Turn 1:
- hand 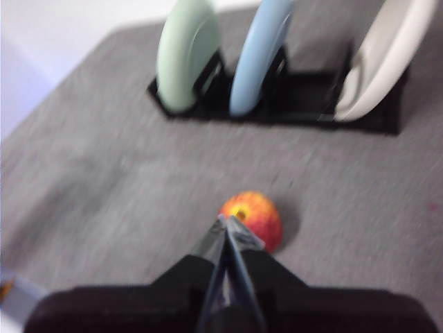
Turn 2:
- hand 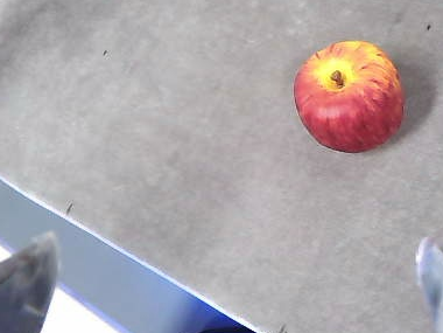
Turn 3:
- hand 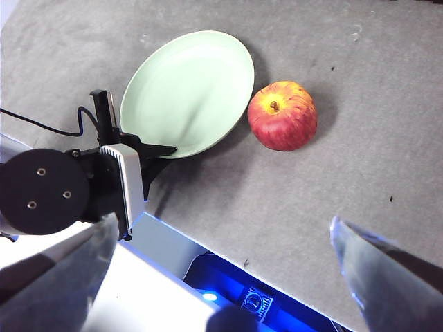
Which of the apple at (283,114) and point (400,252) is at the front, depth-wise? point (400,252)
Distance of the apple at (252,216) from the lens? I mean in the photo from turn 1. 337 mm
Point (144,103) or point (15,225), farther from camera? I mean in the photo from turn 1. point (144,103)
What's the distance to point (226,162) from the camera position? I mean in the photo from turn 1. 488 mm
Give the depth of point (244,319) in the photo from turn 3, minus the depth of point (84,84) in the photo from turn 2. -170 mm
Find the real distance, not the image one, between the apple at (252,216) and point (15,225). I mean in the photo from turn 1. 482 mm
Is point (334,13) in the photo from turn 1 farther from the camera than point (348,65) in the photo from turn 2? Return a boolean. true
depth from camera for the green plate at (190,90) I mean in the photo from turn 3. 452 mm
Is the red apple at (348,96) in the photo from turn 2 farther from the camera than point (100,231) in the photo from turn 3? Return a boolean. true
